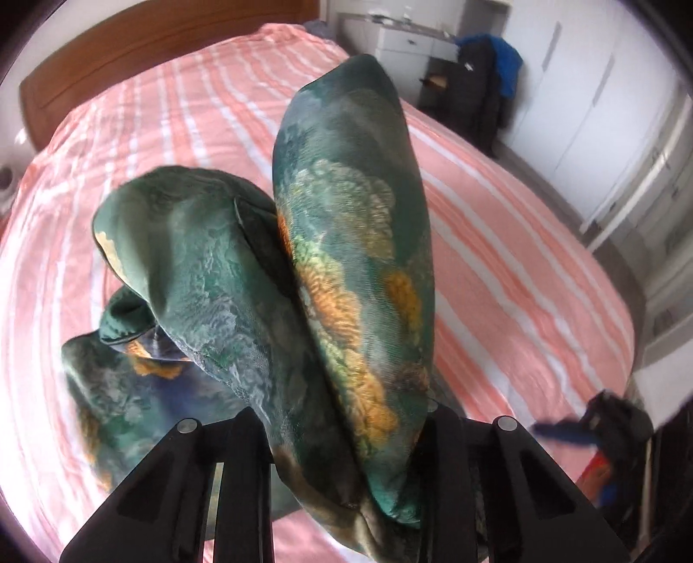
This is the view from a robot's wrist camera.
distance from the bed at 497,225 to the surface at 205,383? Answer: 52.7 cm
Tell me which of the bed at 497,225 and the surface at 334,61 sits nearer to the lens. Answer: the bed at 497,225
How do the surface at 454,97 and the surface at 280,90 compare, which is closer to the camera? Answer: the surface at 280,90
